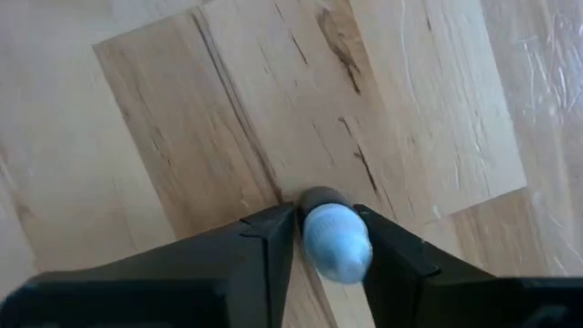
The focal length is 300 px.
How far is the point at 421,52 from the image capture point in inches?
4.12

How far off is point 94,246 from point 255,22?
3.90 inches

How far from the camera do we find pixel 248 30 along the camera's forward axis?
0.336 feet

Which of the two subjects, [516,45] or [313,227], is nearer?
[313,227]

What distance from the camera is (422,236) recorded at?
4.44 inches

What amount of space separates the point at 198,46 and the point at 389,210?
0.090m

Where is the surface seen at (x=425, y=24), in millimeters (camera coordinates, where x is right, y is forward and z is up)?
(47, 104, 49)

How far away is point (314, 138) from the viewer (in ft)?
0.352

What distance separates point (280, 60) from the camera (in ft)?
0.341

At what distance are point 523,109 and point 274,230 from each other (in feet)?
0.336

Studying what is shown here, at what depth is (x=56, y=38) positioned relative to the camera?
3.99 inches

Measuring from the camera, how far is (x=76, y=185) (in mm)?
107

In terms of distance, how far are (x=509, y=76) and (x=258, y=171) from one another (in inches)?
3.86

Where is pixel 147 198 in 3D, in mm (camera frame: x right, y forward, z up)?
(-52, 108, -12)

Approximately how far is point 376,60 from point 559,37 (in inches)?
2.66

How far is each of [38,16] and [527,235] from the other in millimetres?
193

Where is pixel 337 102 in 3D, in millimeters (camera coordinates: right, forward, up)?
(17, 106, 22)

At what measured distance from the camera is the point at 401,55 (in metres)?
0.105

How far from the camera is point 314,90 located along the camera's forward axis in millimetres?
105

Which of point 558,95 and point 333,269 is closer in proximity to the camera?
point 333,269

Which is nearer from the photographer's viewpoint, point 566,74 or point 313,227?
point 313,227
